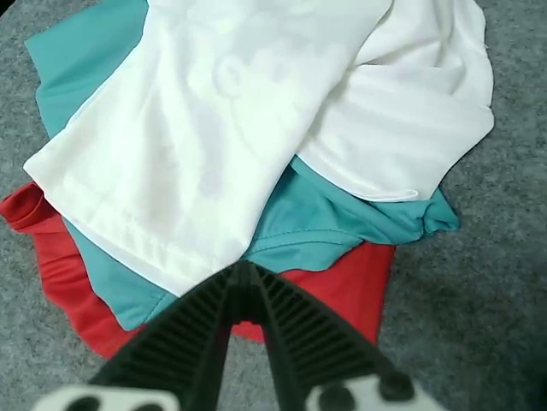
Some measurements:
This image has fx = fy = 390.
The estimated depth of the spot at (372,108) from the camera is 9 inches.
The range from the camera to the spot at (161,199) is 9 inches.
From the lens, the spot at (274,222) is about 10 inches away.
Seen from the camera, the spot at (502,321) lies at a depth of 9 inches.
